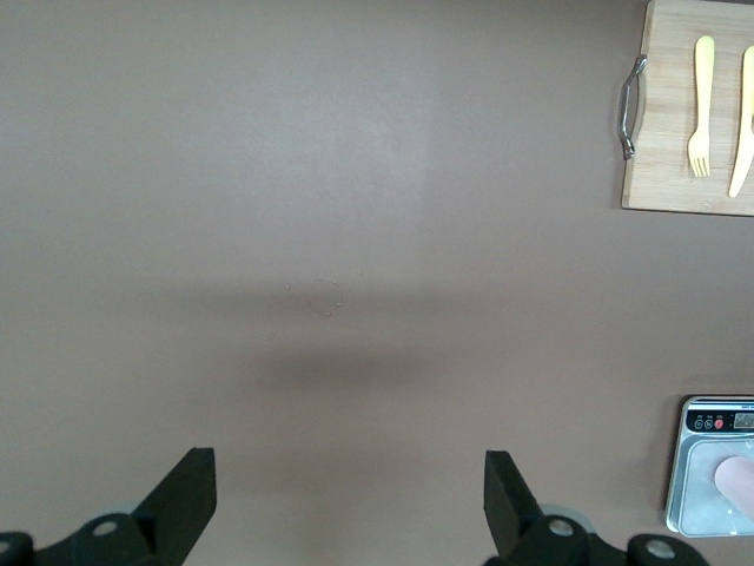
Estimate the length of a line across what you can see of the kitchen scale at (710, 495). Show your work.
True size ~ 19.8 cm
Edge pixels: (710, 396), (710, 535)
Size in the image = 535 - 396 = 139 px
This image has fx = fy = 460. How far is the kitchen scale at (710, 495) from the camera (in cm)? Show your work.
Distance = focal length * true size / size in the image = 460 * 19.8 / 139 = 65.5 cm
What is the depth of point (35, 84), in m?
0.487
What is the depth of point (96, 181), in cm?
51.0
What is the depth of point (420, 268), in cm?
56.2
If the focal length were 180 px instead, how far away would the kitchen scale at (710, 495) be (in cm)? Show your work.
Distance = focal length * true size / size in the image = 180 * 19.8 / 139 = 25.6 cm
